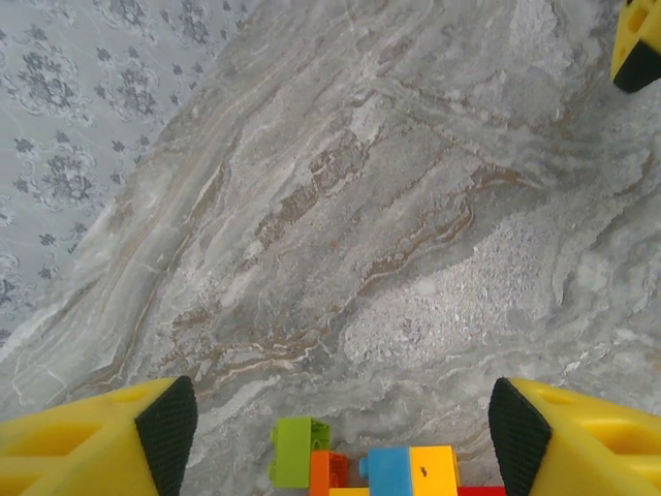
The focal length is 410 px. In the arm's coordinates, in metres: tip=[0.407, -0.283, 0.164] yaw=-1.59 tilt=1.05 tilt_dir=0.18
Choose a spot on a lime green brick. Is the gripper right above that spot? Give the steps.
Lime green brick: pixel (296, 436)
Spot straight below the gripper: (424, 452)
Offset right in the picture: about -0.062 m
Offset up in the picture: about 0.009 m
Picture right, in the arm's axes = (cos(yaw), sin(yaw)) = (cos(-1.59), sin(-1.59)) = (-0.019, -1.000)
Picture up, in the arm's axes = (-sin(yaw), cos(yaw)) = (1.000, -0.019)
Move = offset right * picture right + offset up * picture up = -0.062 * (-0.019, -1.000) + 0.009 * (1.000, -0.019) = (0.010, 0.062) m
New position = tip + move = (0.407, -0.283) + (0.010, 0.062) = (0.417, -0.221) m
Distance to move = sqrt(0.010^2 + 0.062^2) = 0.063 m
Lined up (within 0.02 m)? 0.063 >= 0.02, so no
